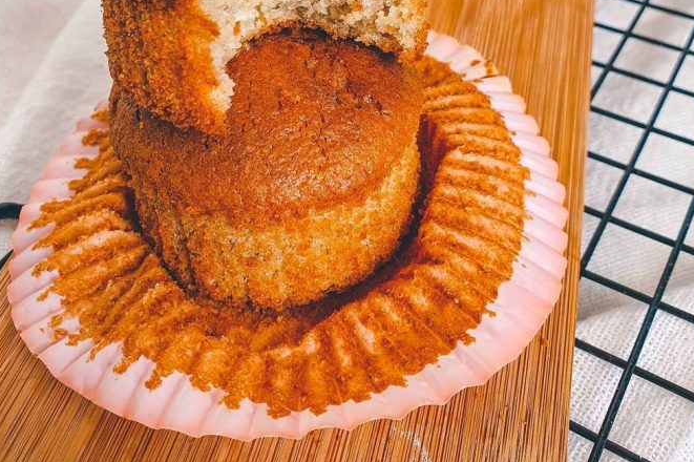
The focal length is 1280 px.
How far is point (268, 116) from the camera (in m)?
0.268
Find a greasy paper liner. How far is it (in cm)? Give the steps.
Position in the image: (252, 418)
Edge pixels: (38, 355), (563, 250)
Span in pixels = √((563 - 38)² + (355 - 250)²) = 535 px
Real span ≈ 11.1 cm
Depth = focal length × real span / span in pixels = 1280 × 11.1 / 535 = 26.6 cm
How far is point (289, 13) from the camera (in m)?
0.279
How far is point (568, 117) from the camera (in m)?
0.330
